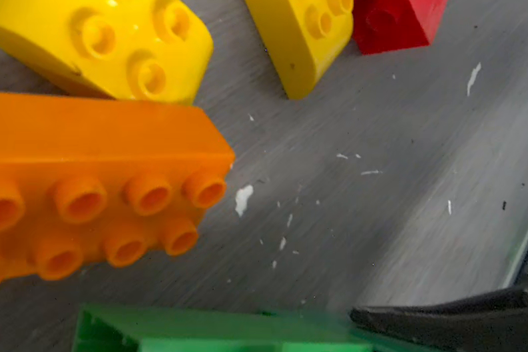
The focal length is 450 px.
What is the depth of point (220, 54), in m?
0.152
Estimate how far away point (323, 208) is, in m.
0.191
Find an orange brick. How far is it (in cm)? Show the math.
Pixel: (59, 185)
Edge pixels: (67, 275), (79, 98)
Size in pixels = sqrt((79 - 67)^2 + (275 - 98)^2) = 177 px
True size ≈ 3.5 cm
Depth = focal length * true size / size in pixels = 450 * 3.5 / 177 = 8.9 cm
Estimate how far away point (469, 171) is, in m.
0.302
